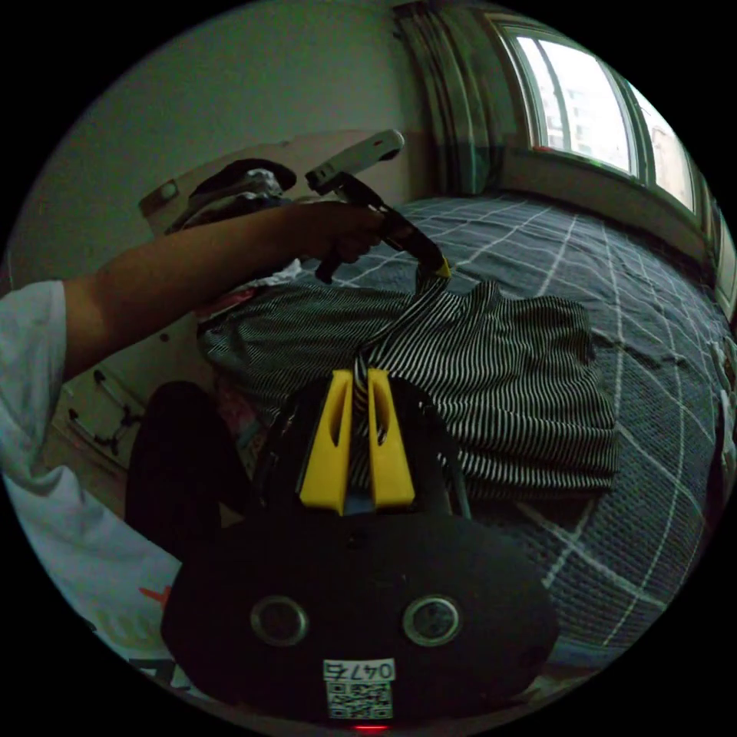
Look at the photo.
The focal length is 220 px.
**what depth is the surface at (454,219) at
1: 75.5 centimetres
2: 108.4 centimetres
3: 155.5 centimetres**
2: 108.4 centimetres

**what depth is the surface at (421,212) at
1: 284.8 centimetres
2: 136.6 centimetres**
2: 136.6 centimetres

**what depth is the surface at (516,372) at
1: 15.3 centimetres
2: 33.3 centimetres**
2: 33.3 centimetres

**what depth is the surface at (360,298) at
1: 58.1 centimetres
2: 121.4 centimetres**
1: 58.1 centimetres

